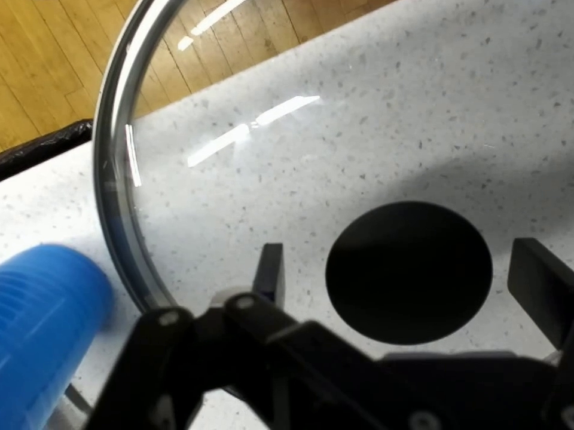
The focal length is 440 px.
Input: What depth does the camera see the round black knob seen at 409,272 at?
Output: 5.9 in
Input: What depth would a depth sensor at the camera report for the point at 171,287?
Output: 9.7 in
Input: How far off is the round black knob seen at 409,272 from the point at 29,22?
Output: 47.3 in
